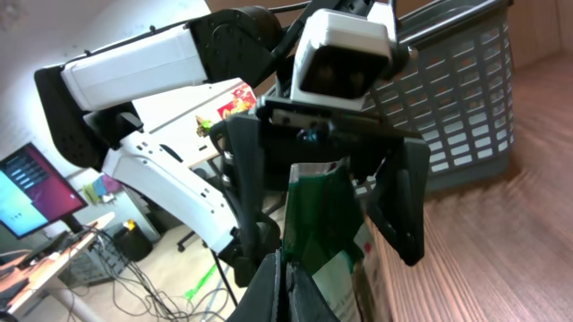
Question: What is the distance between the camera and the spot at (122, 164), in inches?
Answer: 15 inches

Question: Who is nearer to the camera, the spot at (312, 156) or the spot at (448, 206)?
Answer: the spot at (312, 156)

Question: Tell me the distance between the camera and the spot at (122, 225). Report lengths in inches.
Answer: 115 inches

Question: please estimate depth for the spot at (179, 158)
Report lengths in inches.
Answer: 16 inches

